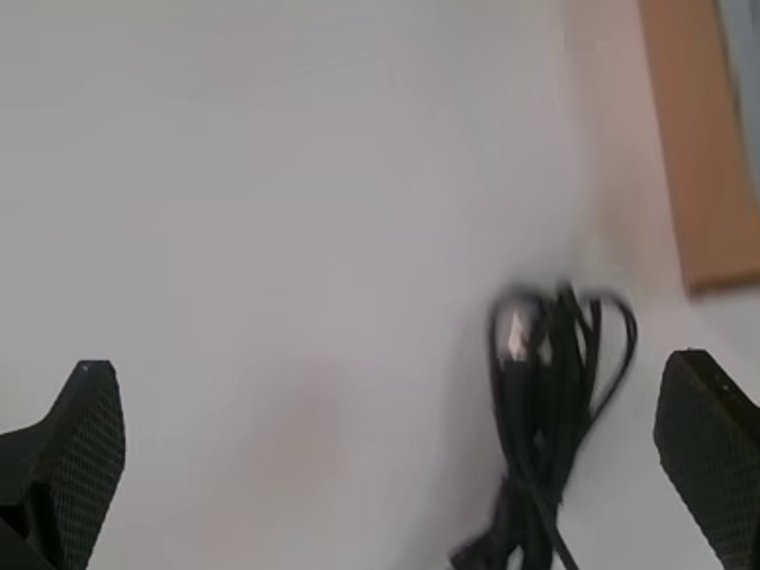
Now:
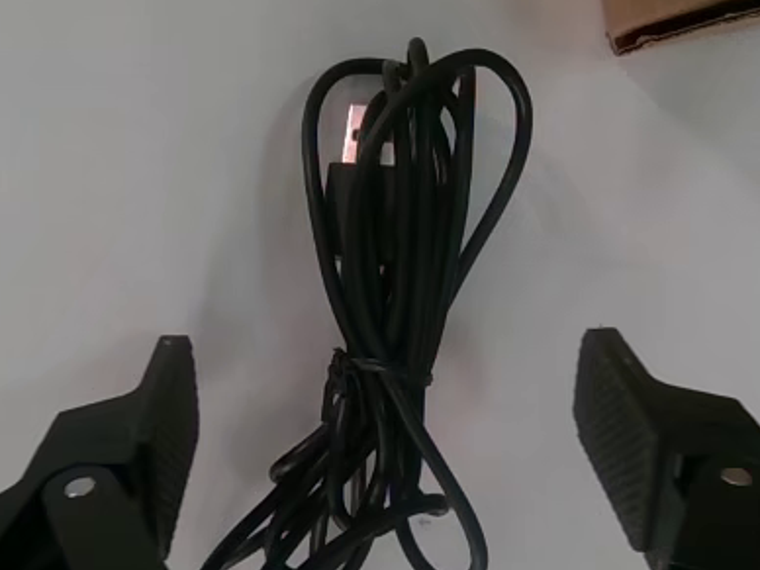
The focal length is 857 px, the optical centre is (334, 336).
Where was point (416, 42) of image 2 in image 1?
[562, 281]
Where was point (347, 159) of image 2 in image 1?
[515, 357]
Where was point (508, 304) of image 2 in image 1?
[609, 462]
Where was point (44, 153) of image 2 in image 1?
[323, 328]
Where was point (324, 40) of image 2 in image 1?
[500, 275]
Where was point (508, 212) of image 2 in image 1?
[612, 399]
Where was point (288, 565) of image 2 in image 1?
out of view
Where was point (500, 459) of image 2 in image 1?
out of view
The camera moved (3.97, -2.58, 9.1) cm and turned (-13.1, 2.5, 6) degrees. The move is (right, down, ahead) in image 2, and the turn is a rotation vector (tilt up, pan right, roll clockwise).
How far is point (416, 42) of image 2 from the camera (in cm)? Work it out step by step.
Same point in image 1: (562, 281)
Lens distortion: small
Without the rotation = (562, 281) rotated by (13.1, -2.5, -6) degrees = (514, 57)
Shift in x = 514 - 416 = 98 px
Pixels from centre = 514 - 334 = 180 px
Depth = (focal length × move right - pixels from centre × move ahead) / shift = (857 × 3.97 - 180 × 9.1) / 98 = (3402.29 - 1638) / 98 = 1764.29 / 98 = 18.0 cm
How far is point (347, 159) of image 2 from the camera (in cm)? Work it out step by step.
Same point in image 1: (515, 357)
Lens distortion: small
Without the rotation = (515, 357) rotated by (13.1, -2.5, -6) degrees = (471, 142)
Shift in x = 471 - 347 = 124 px
Pixels from centre = 471 - 334 = 137 px
Depth = (focal length × move right - pixels from centre × move ahead) / shift = (857 × 3.97 - 137 × 9.1) / 124 = (3402.29 - 1246.7) / 124 = 2155.59 / 124 = 17.4 cm
